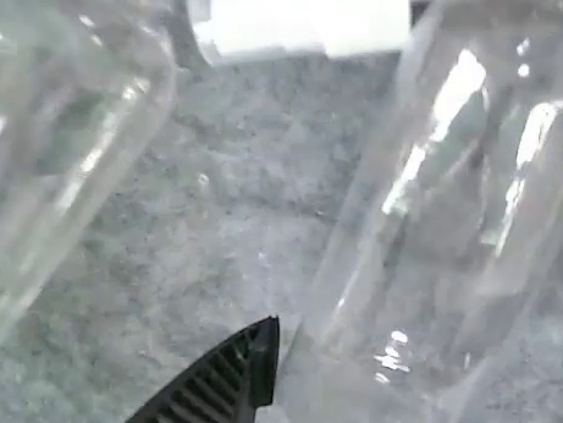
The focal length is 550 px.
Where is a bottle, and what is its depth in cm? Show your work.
Pixel: (502, 126)
Endpoints: (358, 170), (556, 250)
Apparent span = √((556 − 358)² + (250 − 170)²) = 214 px
Real span ≈ 5.2 cm
Depth = focal length × real span ÷ apparent span = 550 × 5.2 ÷ 214 = 13.4 cm
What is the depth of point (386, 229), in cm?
13.5
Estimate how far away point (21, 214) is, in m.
0.15
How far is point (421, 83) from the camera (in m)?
0.13
